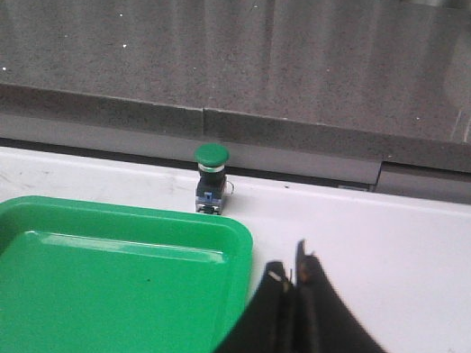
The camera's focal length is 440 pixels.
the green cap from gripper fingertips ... 379mm
